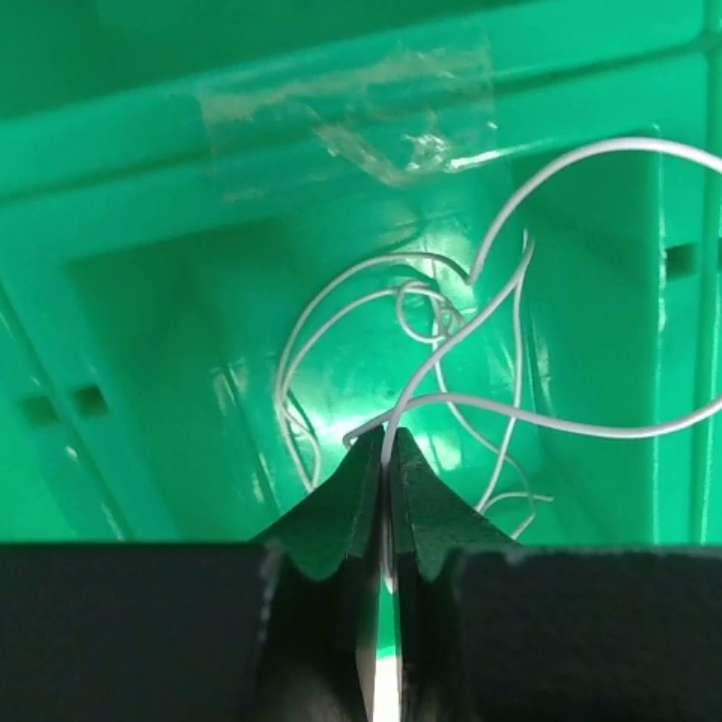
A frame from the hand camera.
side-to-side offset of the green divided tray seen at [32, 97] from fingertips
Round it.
Looks like 0.06 meters to the left.
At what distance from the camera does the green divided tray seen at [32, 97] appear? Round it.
0.10 meters, roughly.
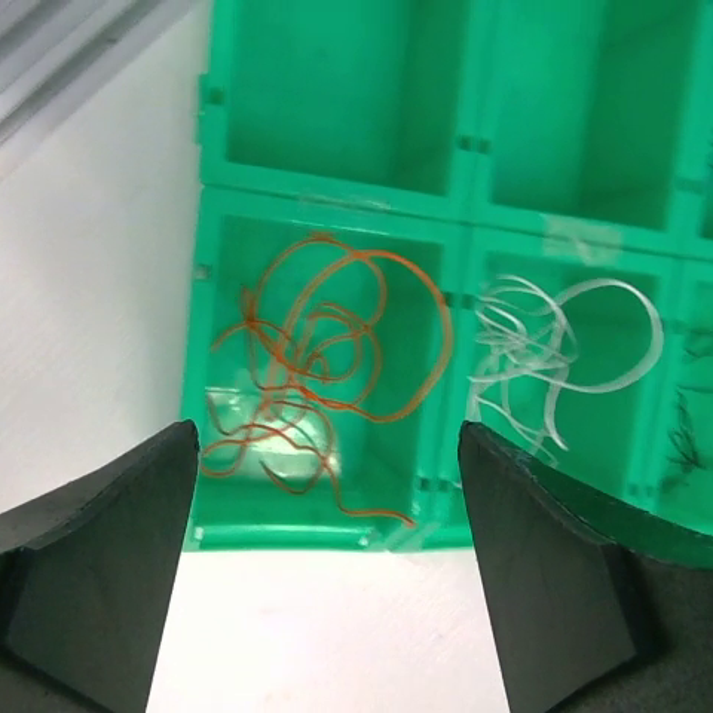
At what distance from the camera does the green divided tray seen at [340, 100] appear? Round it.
0.32 meters, roughly.
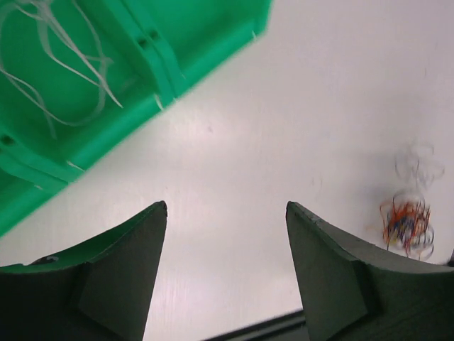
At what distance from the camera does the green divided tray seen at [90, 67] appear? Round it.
0.25 meters, roughly.
